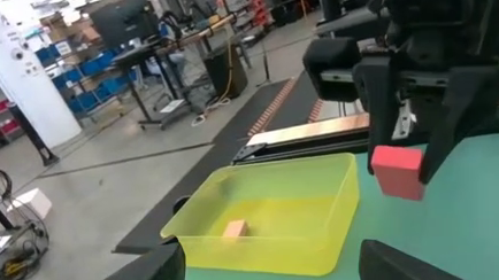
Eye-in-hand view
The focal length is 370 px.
Input: i need the depth for the red block near (396, 161)
a. 0.139 m
b. 0.079 m
c. 0.242 m
d. 0.422 m
Output: c
Input: gripper has to go right for the red block near (396, 161)?
a. Yes
b. No
Output: a
